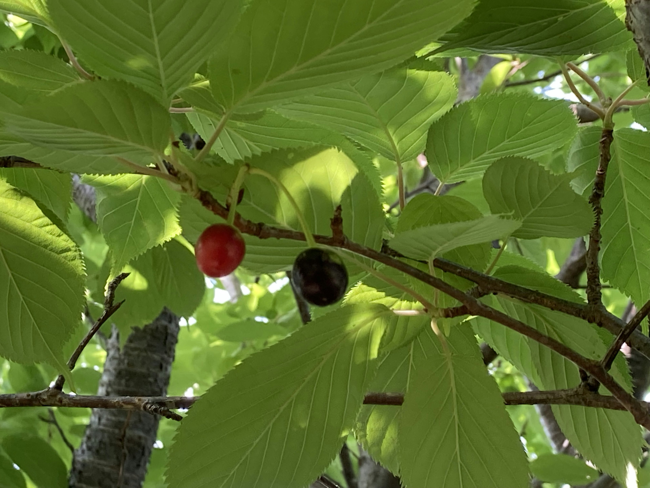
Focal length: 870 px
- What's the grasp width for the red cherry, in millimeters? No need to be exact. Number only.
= 10
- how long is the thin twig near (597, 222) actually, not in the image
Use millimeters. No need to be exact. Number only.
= 44
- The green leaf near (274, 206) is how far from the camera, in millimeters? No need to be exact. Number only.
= 188
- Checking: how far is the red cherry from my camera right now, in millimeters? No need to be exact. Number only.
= 172
